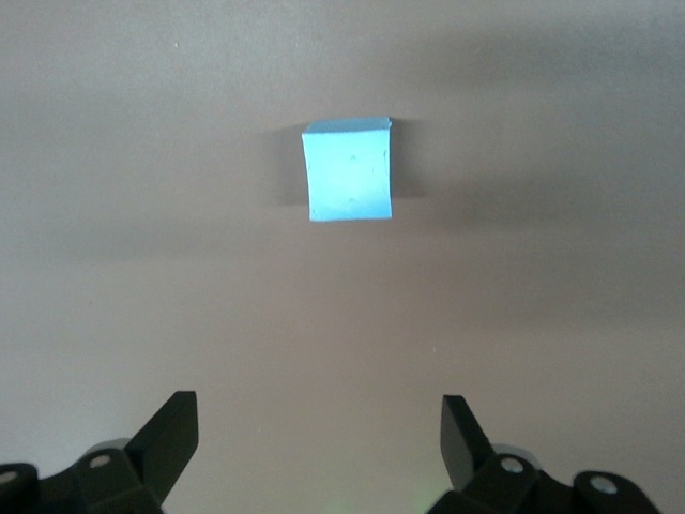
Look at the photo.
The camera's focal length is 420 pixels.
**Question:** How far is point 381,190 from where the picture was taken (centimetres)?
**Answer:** Point 381,190 sits about 28.2 cm away.

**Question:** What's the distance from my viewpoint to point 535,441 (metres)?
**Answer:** 0.456 m.

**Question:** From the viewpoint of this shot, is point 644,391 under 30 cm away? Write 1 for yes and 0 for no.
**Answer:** 0

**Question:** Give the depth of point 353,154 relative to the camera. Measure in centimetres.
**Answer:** Roughly 27.3 cm.

